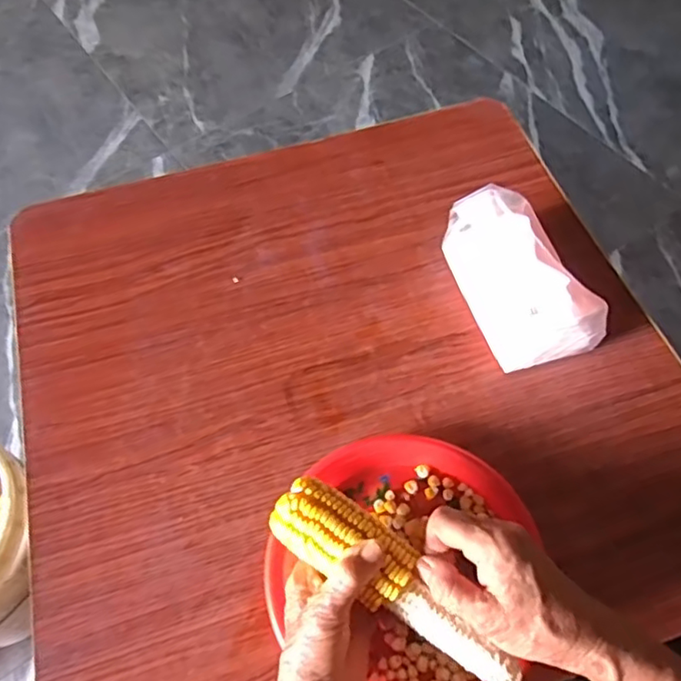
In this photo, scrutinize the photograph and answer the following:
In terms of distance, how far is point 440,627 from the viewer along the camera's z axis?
38.3 centimetres

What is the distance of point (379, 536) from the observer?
1.308ft

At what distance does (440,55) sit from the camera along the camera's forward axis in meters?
1.692

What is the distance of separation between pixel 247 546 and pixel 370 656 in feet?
0.407

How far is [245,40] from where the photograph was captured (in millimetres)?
1657

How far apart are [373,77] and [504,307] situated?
4.145 feet

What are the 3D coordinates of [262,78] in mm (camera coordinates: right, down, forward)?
(-206, -690, 1572)

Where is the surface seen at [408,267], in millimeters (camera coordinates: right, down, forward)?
(71, -77, 625)

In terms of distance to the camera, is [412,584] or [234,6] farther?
[234,6]

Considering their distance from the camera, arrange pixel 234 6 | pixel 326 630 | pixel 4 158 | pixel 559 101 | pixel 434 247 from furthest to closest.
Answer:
pixel 234 6 > pixel 559 101 > pixel 4 158 > pixel 434 247 > pixel 326 630

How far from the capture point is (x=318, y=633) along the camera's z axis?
0.367m

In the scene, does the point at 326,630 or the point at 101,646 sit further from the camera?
the point at 101,646

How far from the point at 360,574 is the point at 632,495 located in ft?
0.865

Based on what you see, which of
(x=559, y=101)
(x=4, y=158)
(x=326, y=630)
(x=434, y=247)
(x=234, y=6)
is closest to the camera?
(x=326, y=630)

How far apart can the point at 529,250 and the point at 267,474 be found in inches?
11.82

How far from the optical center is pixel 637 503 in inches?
19.50

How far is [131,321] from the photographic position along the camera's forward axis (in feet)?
1.946

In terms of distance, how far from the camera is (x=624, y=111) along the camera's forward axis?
5.245 feet

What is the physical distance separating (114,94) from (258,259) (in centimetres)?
115.7

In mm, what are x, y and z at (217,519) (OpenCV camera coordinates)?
(-101, 147, 489)

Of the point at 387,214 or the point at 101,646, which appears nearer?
the point at 101,646

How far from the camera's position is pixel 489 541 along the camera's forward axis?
1.192 feet

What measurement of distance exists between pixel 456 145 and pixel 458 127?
26 millimetres
